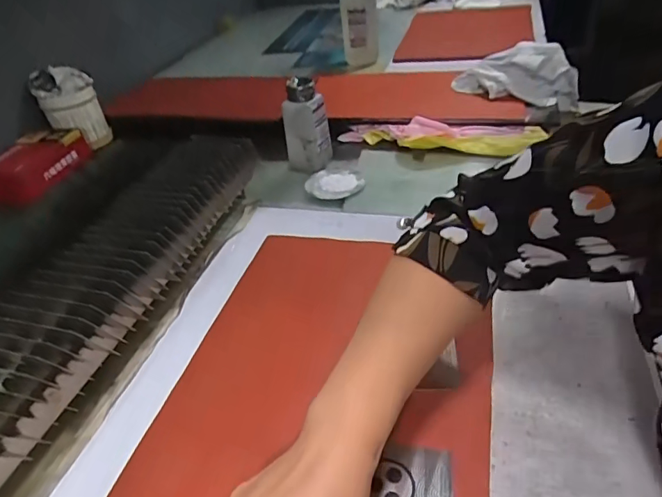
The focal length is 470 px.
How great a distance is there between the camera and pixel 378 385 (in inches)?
11.67

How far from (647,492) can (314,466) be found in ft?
0.727

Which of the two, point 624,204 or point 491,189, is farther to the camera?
point 491,189

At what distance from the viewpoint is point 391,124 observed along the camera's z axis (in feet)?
2.480

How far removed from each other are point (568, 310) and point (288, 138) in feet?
1.463

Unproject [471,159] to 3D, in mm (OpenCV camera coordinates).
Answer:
(203, -129, 688)

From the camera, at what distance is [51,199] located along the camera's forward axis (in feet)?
1.890

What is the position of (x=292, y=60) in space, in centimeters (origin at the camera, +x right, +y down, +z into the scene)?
(-9.6, -46.9, 118.3)

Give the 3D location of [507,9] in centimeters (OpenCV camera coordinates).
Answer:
(46.5, -62.8, 124.8)

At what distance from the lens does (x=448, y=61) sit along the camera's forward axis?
92.8 centimetres

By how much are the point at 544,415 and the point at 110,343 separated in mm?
453

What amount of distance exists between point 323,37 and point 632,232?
1.081 metres

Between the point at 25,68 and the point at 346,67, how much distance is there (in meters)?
0.593

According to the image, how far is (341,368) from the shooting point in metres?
0.307

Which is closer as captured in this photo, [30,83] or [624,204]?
[624,204]

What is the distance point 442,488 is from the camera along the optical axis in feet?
1.049

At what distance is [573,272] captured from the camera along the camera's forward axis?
31.2 cm

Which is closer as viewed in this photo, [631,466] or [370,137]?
[631,466]

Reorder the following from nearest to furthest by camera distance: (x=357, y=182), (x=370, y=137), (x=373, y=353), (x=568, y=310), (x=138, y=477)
(x=373, y=353) < (x=138, y=477) < (x=568, y=310) < (x=357, y=182) < (x=370, y=137)

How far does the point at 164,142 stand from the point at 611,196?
0.558 metres

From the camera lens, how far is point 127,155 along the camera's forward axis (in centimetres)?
64.6

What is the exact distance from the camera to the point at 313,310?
0.464 metres

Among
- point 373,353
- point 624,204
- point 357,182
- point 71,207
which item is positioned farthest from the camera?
point 357,182
